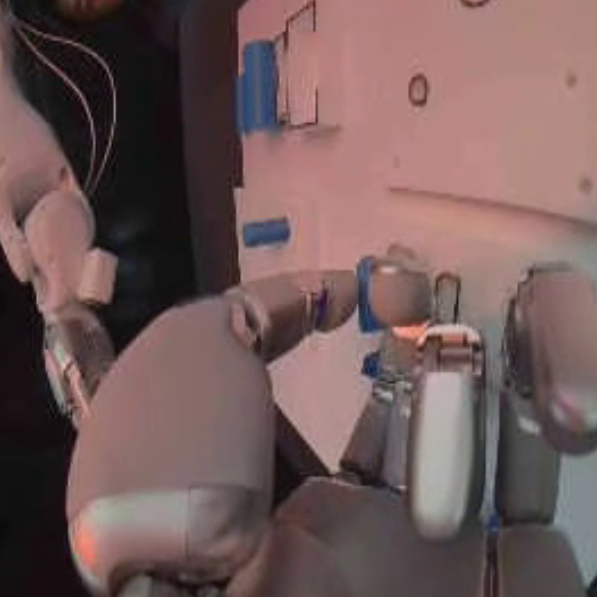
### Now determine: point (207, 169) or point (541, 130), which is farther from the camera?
point (207, 169)

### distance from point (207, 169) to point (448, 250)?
About 15.9 inches.

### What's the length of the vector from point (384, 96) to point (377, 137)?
About 0.8 inches.

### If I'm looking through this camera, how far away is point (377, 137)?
6.4 inches from the camera.

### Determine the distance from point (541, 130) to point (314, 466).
Approximately 12.6 inches.

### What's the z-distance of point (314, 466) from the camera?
About 12.8 inches.

